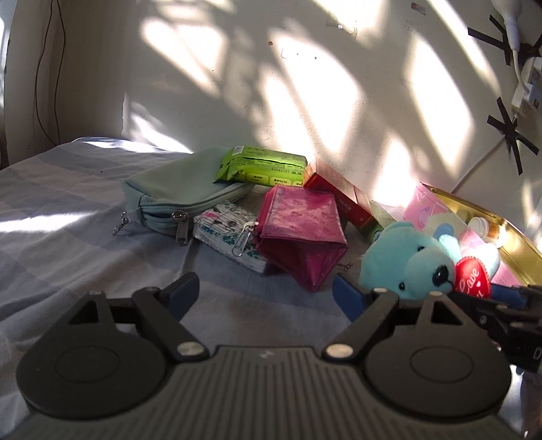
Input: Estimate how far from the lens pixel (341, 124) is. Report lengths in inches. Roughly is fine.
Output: 16 inches
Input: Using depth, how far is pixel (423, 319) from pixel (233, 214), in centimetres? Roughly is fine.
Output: 19 centimetres
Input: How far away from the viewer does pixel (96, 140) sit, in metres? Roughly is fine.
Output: 0.42 metres
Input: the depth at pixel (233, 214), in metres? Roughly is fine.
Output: 0.23 metres
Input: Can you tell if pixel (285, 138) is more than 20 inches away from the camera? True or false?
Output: False
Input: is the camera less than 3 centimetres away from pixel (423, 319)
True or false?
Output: False
